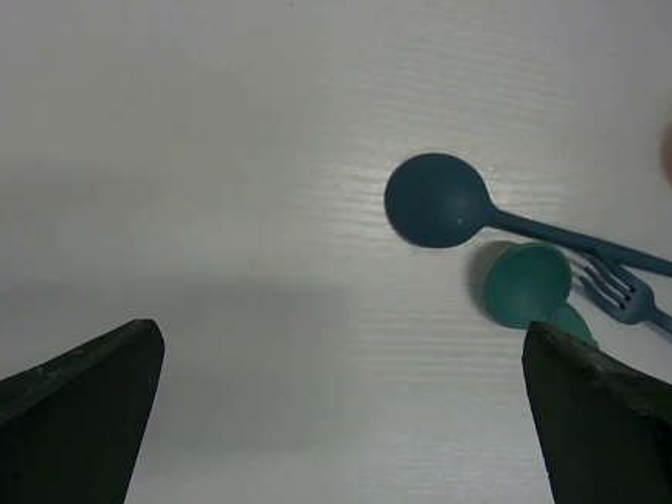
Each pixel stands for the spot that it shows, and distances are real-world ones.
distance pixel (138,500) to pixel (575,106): 0.261 meters
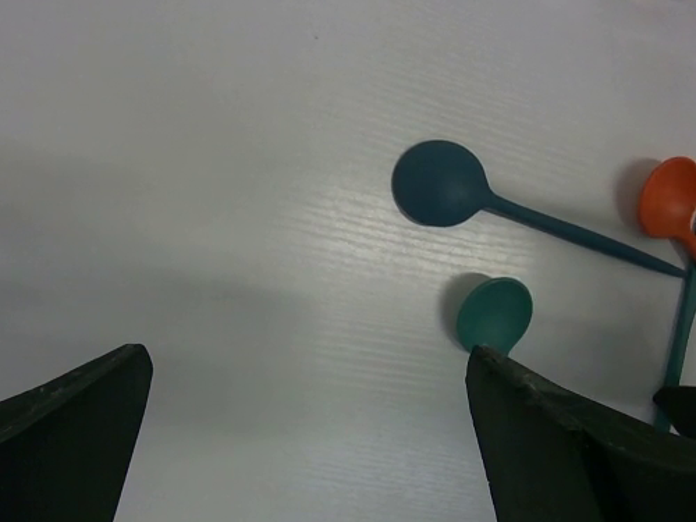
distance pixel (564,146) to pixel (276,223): 0.154 meters
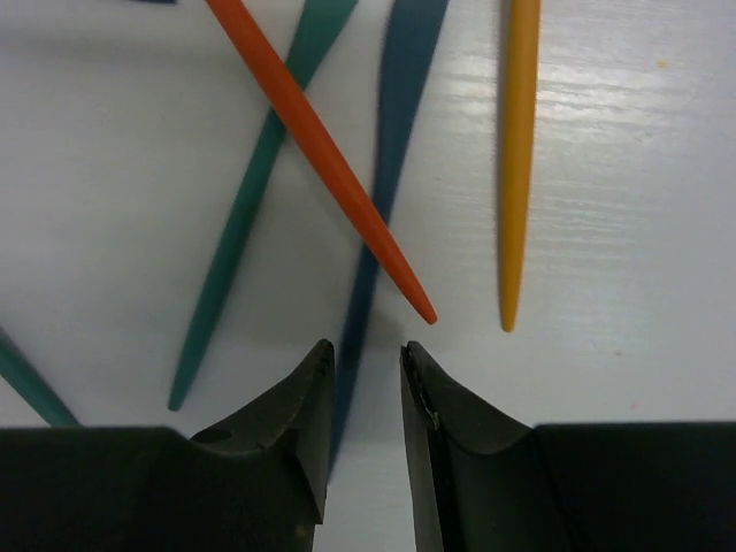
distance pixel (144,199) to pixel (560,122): 0.128 meters
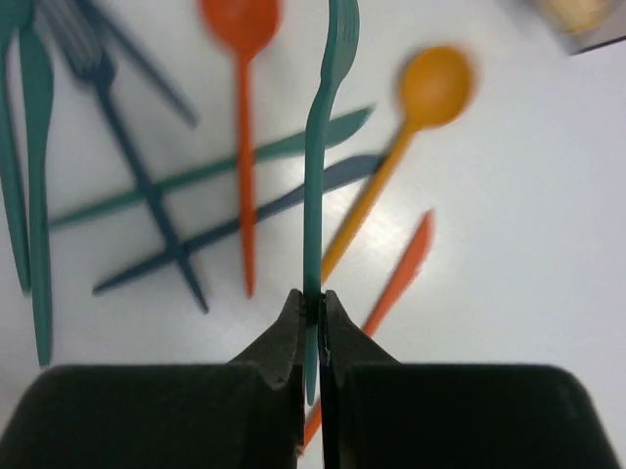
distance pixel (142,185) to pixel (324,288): 0.120 meters
